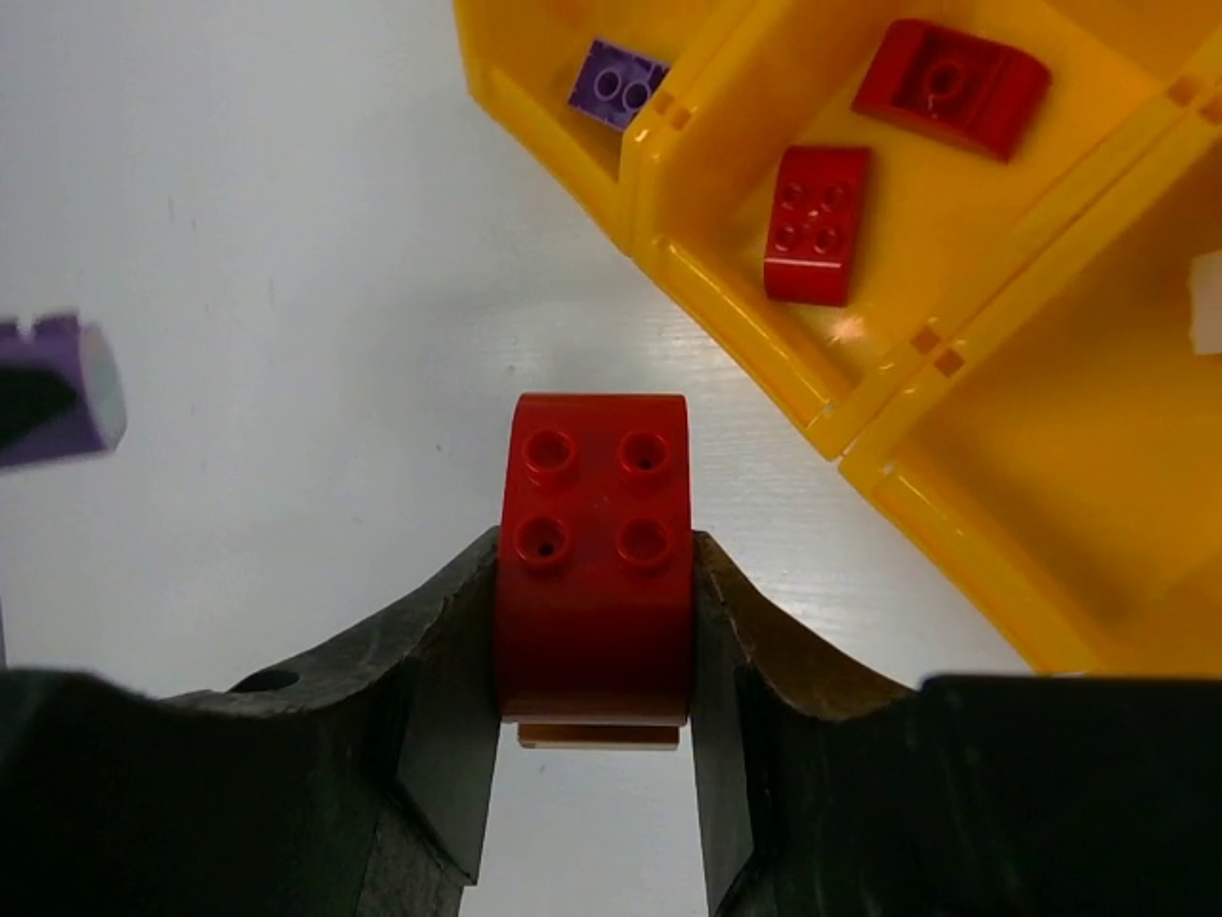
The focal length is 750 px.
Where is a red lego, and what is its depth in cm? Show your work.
Position in the image: (965, 90)
Edge pixels: (875, 59), (1034, 113)
Apparent size = √((1034 − 875)² + (113 − 59)²) = 168 px
Real size ≈ 6.0 cm
Depth = focal length × real size ÷ apparent size = 750 × 6.0 ÷ 168 = 26.8 cm
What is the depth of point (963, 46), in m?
0.263
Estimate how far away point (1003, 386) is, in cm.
27.9
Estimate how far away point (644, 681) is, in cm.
11.7
